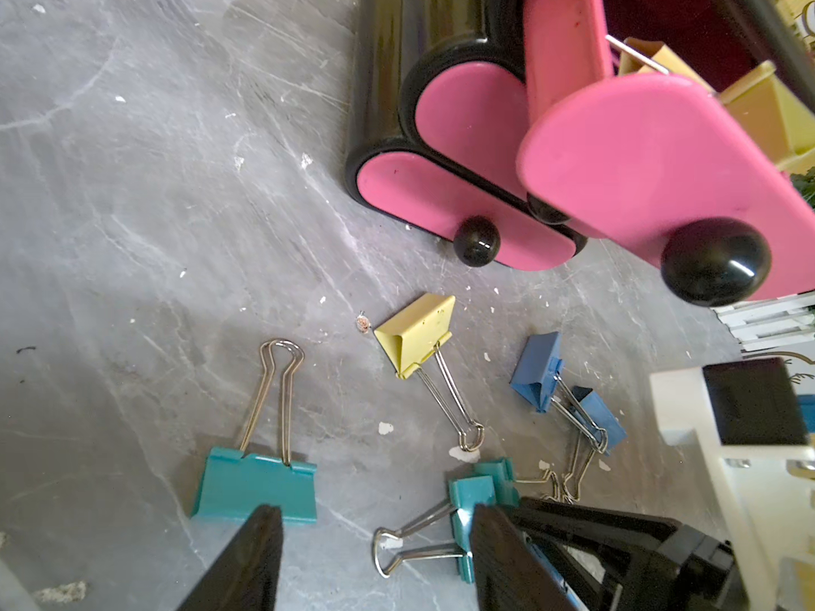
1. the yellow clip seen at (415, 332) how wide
Approximately 3.3 cm
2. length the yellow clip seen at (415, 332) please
Approximately 5.2 cm
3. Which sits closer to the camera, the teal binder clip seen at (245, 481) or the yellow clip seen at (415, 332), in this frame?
The teal binder clip
